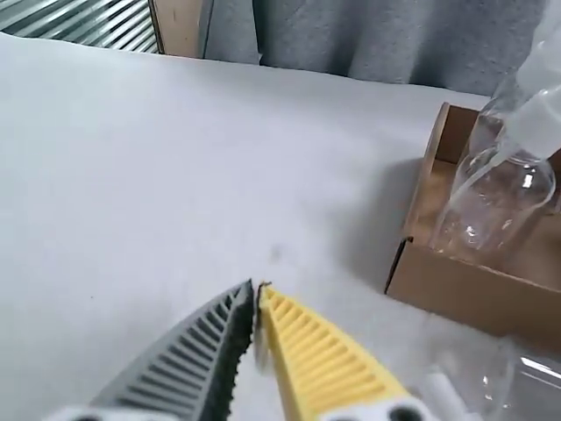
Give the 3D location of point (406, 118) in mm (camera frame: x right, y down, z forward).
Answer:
(118, -88, 374)

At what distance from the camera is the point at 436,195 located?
0.304m

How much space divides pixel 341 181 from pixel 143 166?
0.507ft

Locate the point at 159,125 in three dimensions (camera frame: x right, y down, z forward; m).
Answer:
(-0.107, -0.076, 0.350)

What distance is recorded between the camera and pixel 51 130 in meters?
0.338

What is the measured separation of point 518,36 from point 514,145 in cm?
26.5

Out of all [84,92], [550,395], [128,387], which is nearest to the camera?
[128,387]

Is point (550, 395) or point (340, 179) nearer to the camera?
point (550, 395)

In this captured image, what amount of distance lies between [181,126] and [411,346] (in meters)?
0.256

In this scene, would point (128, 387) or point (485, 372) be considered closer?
point (128, 387)

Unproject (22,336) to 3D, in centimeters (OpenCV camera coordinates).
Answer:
(-13.4, 6.4, 20.6)

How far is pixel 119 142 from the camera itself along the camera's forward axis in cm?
33.0

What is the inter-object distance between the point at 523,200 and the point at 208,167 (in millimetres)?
214

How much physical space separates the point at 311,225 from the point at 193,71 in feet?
0.828

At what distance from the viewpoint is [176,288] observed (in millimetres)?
230

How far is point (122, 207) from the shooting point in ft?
0.905

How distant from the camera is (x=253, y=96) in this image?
1.293 ft

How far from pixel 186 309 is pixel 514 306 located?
0.560 ft

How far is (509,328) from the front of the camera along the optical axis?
0.211 m

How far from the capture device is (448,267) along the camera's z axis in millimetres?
198

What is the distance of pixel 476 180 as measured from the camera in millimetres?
190

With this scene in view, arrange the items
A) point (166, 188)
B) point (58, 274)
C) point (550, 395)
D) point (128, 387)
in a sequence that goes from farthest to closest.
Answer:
point (166, 188)
point (58, 274)
point (550, 395)
point (128, 387)

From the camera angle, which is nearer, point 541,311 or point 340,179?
point 541,311
